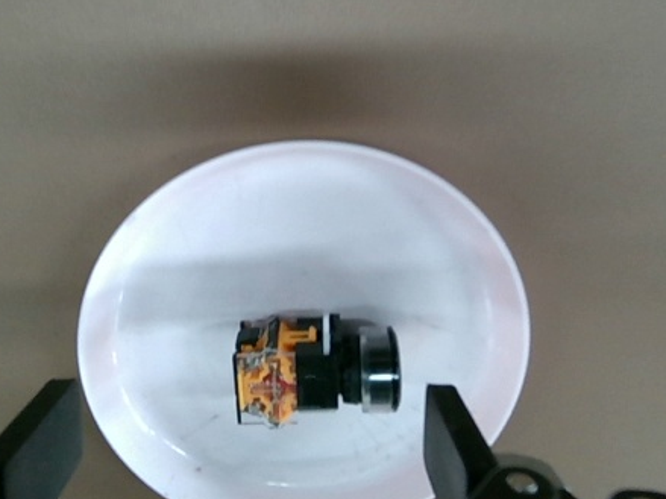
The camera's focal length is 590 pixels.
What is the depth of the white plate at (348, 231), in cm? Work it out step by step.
Actual size ≈ 18.3 cm
Edges: (78, 338), (528, 338)
Size in the image = 528 − 78 = 450 px
Depth = focal length × actual size / size in the image = 590 × 18.3 / 450 = 24.0 cm
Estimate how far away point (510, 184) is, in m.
0.242
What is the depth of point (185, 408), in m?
0.265
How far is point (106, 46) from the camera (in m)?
0.221
